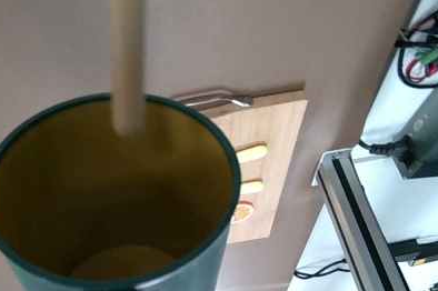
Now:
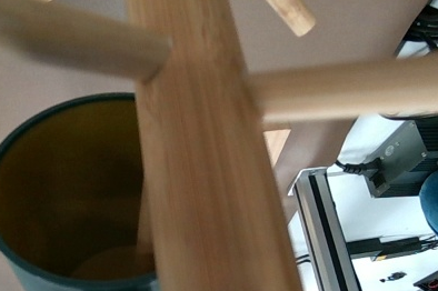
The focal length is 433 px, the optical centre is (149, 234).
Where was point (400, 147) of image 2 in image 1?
[430, 119]
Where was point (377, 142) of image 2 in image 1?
[404, 119]
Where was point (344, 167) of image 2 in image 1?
[369, 148]
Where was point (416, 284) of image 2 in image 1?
out of view
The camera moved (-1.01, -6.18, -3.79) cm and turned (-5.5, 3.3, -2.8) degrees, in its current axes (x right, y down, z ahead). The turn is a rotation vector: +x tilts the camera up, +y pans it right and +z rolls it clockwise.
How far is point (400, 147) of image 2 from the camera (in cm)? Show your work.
Same point in image 1: (430, 119)
Lens distortion: small
Corrected for the turn = (430, 119) rotated by (5.5, -3.3, 2.8) degrees = (409, 92)
Parallax in y = 92 - 147 = -55 px
Pixels from centre = 92 - 234 = -142 px
Depth = (focal length * move down - pixels from centre * move ahead) / parallax = (433 * (-6.18) - (-142) * (-3.79)) / (-55) = (-2675.94 - 538.18) / (-55) = -3214.12 / (-55) = 58.4 cm
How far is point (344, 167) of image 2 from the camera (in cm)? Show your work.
Same point in image 1: (369, 148)
Lens distortion: small
Corrected for the turn = (369, 148) rotated by (5.5, -3.3, 2.8) degrees = (348, 117)
Parallax in y = 117 - 167 = -50 px
Pixels from centre = 117 - 234 = -117 px
Depth = (focal length * move down - pixels from centre * move ahead) / parallax = (433 * (-6.18) - (-117) * (-3.79)) / (-50) = (-2675.94 - 443.43) / (-50) = -3119.37 / (-50) = 62.4 cm
